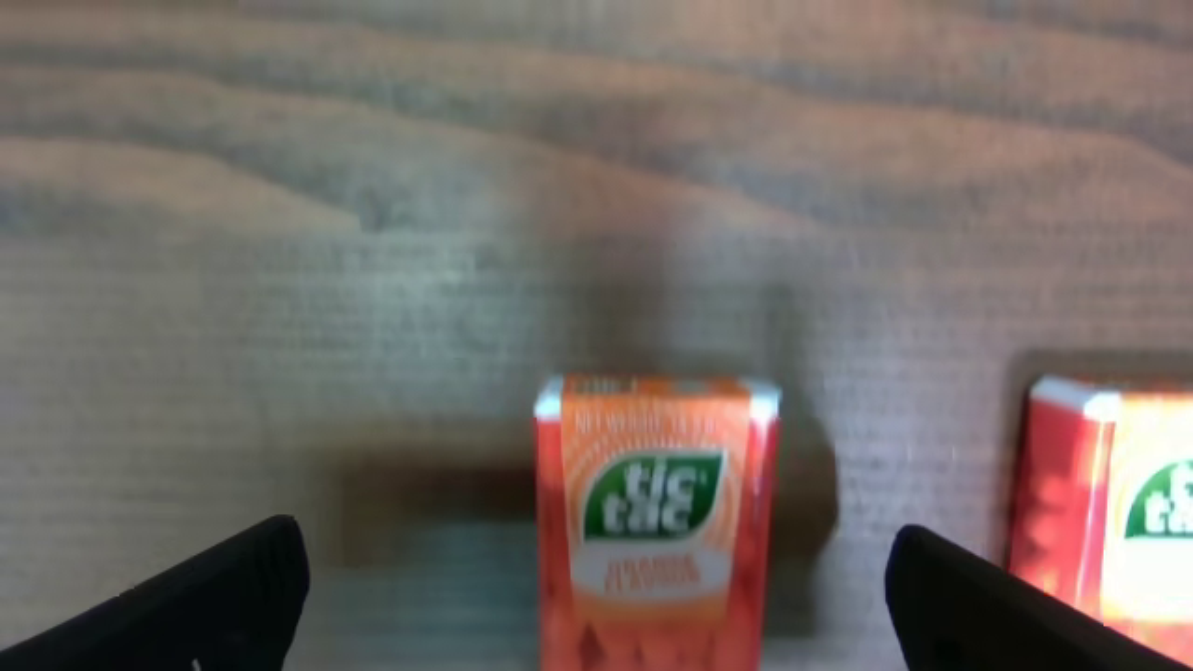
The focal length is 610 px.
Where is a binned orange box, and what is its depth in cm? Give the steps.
Location: (657, 444)
Opposite edges: (539, 522), (768, 522)
Size in the image = 768 - 539 = 229 px
Actual size ~ 3.5 cm
Distance from the camera = focal length * actual size / size in the image = 610 * 3.5 / 229 = 9.3 cm
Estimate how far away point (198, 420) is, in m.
0.106
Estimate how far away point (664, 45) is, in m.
0.098
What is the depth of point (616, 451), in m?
0.091
